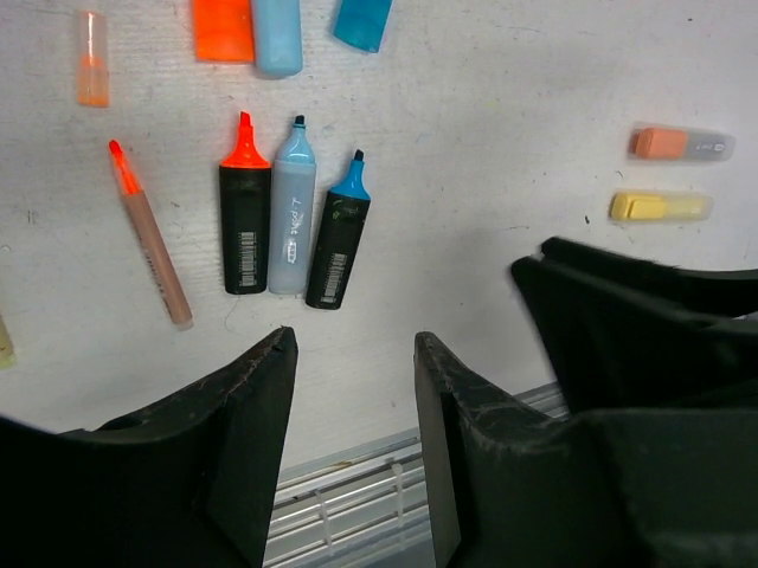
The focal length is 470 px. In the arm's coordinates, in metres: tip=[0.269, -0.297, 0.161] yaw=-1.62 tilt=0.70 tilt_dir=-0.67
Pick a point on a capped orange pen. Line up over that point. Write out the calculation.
Capped orange pen: at (679, 143)
Going straight down, the gripper lands at: (259, 247)
Error right in the picture ≈ 0.335 m
Error up in the picture ≈ 0.053 m
Picture right, in the arm's axes = (cos(yaw), sin(yaw)) = (cos(-1.62), sin(-1.62)) = (-0.049, -0.999)
Picture up, in the arm's axes = (-sin(yaw), cos(yaw)) = (0.999, -0.049)
Move = error right * picture right + error up * picture up = 0.335 * (-0.049, -0.999) + 0.053 * (0.999, -0.049) = (0.037, -0.337) m
Goal = tip + move = (0.269, -0.297) + (0.037, -0.337) = (0.306, -0.634) m
Length of the move = sqrt(0.037^2 + (-0.337)^2) = 0.339 m
Lined up before moving (within 0.02 m)? 0.339 >= 0.02, so no
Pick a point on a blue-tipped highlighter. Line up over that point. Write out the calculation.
Blue-tipped highlighter: at (336, 237)
Going straight down, the gripper lands at: (259, 247)
Error right in the picture ≈ 0.046 m
Error up in the picture ≈ 0.002 m
Picture right, in the arm's axes = (cos(yaw), sin(yaw)) = (cos(-1.62), sin(-1.62)) = (-0.049, -0.999)
Picture up, in the arm's axes = (-sin(yaw), cos(yaw)) = (0.999, -0.049)
Move = error right * picture right + error up * picture up = 0.046 * (-0.049, -0.999) + 0.002 * (0.999, -0.049) = (0.000, -0.046) m
Goal = tip + move = (0.269, -0.297) + (0.000, -0.046) = (0.269, -0.343) m
Length of the move = sqrt(0.000^2 + (-0.046)^2) = 0.046 m
Lined up before moving (within 0.02 m)? 0.046 >= 0.02, so no
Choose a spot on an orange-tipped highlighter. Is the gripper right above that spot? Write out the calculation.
Orange-tipped highlighter: at (244, 219)
Going straight down, the gripper lands at: (259, 247)
Error right in the picture ≈ -0.007 m
Error up in the picture ≈ 0.018 m
Picture right, in the arm's axes = (cos(yaw), sin(yaw)) = (cos(-1.62), sin(-1.62)) = (-0.049, -0.999)
Picture up, in the arm's axes = (-sin(yaw), cos(yaw)) = (0.999, -0.049)
Move = error right * picture right + error up * picture up = -0.007 * (-0.049, -0.999) + 0.018 * (0.999, -0.049) = (0.018, 0.006) m
Goal = tip + move = (0.269, -0.297) + (0.018, 0.006) = (0.287, -0.291) m
Length of the move = sqrt(0.018^2 + 0.006^2) = 0.019 m
Lined up (within 0.02 m)? 0.019 < 0.02, so yes
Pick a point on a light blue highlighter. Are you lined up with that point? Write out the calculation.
Light blue highlighter: at (291, 213)
Going straight down, the gripper lands at: (259, 247)
Error right in the picture ≈ 0.019 m
Error up in the picture ≈ 0.018 m
Picture right, in the arm's axes = (cos(yaw), sin(yaw)) = (cos(-1.62), sin(-1.62)) = (-0.049, -0.999)
Picture up, in the arm's axes = (-sin(yaw), cos(yaw)) = (0.999, -0.049)
Move = error right * picture right + error up * picture up = 0.019 * (-0.049, -0.999) + 0.018 * (0.999, -0.049) = (0.017, -0.020) m
Goal = tip + move = (0.269, -0.297) + (0.017, -0.020) = (0.286, -0.317) m
Length of the move = sqrt(0.017^2 + (-0.020)^2) = 0.026 m
Lined up (within 0.02 m)? 0.026 >= 0.02, so no
